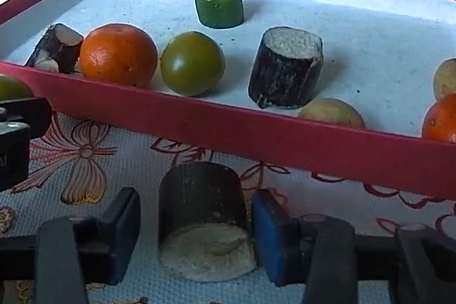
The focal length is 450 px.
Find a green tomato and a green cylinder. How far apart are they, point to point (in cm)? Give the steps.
Green tomato: pixel (191, 62), depth: about 23.3 cm
Green cylinder: pixel (219, 1), depth: about 29.4 cm
Gap in the image plane: about 4.7 cm
Depth gap = 29.4 - 23.3 = 6.1 cm
Total distance = sqrt(gap in the image plane^2 + depth gap^2) = sqrt(4.7^2 + 6.1^2) = 7.7 cm
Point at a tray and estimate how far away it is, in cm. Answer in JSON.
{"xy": [329, 156], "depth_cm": 18.2}
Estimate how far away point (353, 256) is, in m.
0.076
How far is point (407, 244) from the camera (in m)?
0.075
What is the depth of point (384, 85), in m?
0.241
